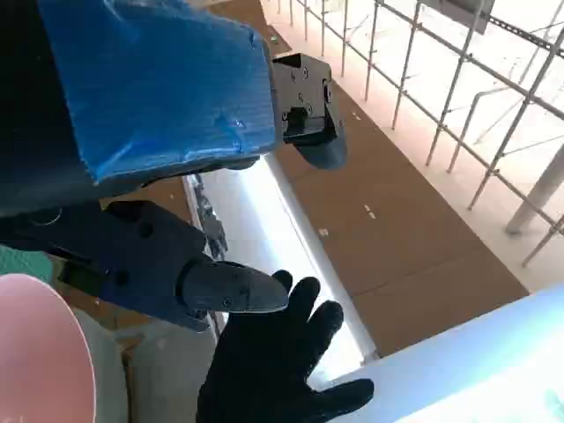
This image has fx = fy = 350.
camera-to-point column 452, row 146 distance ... 285 centimetres
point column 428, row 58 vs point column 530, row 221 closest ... point column 530, row 221
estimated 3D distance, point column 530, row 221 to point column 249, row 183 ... 208 centimetres
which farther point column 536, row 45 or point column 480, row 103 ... point column 480, row 103
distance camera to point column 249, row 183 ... 296 centimetres
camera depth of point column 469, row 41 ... 242 centimetres
